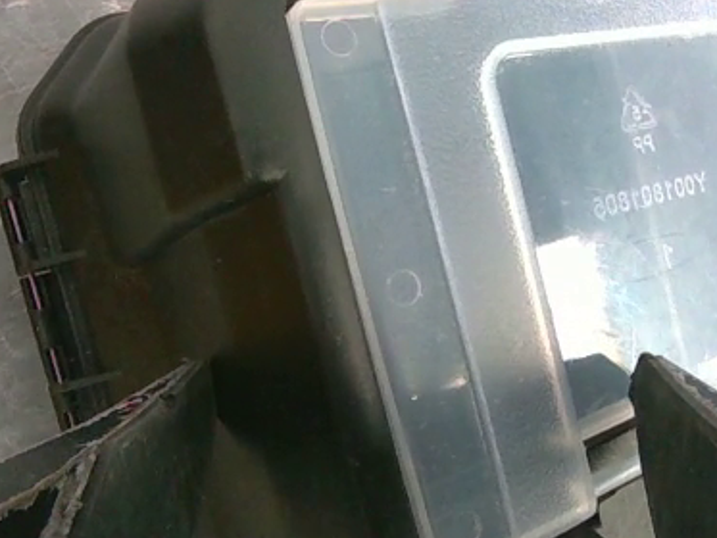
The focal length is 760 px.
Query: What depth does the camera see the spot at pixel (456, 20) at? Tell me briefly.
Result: The spot at pixel (456, 20) sits 5.5 inches from the camera.
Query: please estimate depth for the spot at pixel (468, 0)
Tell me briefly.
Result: The depth of the spot at pixel (468, 0) is 5.5 inches.
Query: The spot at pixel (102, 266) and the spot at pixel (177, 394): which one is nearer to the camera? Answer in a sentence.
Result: Weighing the spot at pixel (102, 266) against the spot at pixel (177, 394) for camera distance, the nearer is the spot at pixel (177, 394).
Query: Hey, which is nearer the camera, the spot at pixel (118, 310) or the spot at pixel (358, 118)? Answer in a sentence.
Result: Of the spot at pixel (118, 310) and the spot at pixel (358, 118), the one in front from the camera's view is the spot at pixel (358, 118).
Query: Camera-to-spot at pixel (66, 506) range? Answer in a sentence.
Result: From the lens, the spot at pixel (66, 506) is about 3.5 inches away.
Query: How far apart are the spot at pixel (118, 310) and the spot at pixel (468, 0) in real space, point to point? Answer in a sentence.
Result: The distance from the spot at pixel (118, 310) to the spot at pixel (468, 0) is 4.5 inches.
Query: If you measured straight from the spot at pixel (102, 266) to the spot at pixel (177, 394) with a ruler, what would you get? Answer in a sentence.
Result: From the spot at pixel (102, 266) to the spot at pixel (177, 394) it is 2.9 inches.
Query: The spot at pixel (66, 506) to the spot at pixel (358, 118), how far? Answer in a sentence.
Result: A straight line from the spot at pixel (66, 506) to the spot at pixel (358, 118) would be 2.9 inches long.
